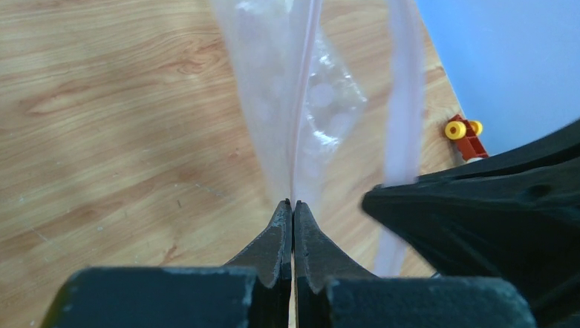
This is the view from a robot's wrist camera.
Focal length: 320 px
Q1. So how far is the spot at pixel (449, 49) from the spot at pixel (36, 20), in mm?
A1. 601

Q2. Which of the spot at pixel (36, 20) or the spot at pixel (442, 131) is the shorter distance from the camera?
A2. spot at pixel (36, 20)

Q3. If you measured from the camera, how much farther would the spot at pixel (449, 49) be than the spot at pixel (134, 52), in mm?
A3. 284

